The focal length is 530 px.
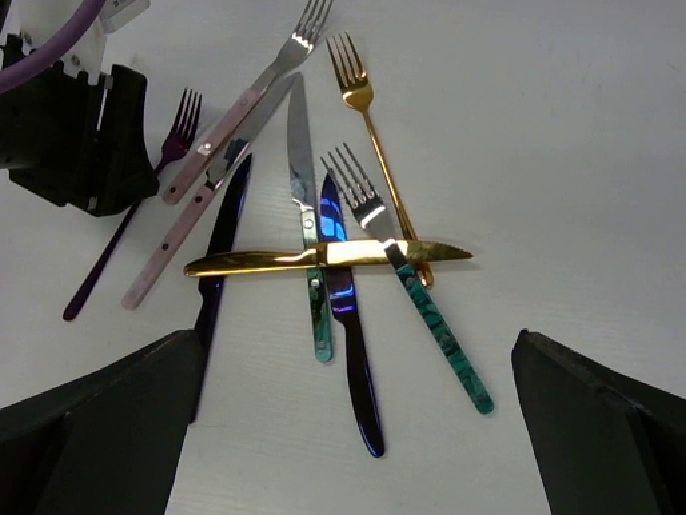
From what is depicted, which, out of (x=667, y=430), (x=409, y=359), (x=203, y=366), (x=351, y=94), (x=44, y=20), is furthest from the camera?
(x=351, y=94)

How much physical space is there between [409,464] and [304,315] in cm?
12.8

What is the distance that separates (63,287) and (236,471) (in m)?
0.208

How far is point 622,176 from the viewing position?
1.215 ft

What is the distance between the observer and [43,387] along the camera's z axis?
416mm

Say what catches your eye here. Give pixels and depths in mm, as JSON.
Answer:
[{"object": "gold knife", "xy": [331, 258], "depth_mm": 389}, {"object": "gold fork", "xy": [371, 124], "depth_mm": 413}]

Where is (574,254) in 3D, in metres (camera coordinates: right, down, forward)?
(0.163, -0.002, 0.365)

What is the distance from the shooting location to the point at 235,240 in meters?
0.413

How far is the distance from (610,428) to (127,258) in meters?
0.405

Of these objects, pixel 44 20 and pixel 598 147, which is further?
pixel 598 147

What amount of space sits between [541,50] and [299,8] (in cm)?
20.1

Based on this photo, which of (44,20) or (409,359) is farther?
(409,359)

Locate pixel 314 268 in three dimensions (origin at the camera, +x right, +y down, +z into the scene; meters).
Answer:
(-0.021, 0.009, 0.392)

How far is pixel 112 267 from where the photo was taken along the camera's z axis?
0.428 meters

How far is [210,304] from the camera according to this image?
40.3cm

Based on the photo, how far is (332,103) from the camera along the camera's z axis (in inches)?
16.68

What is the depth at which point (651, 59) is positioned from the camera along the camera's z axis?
15.15 inches

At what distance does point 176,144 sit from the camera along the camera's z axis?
437 mm
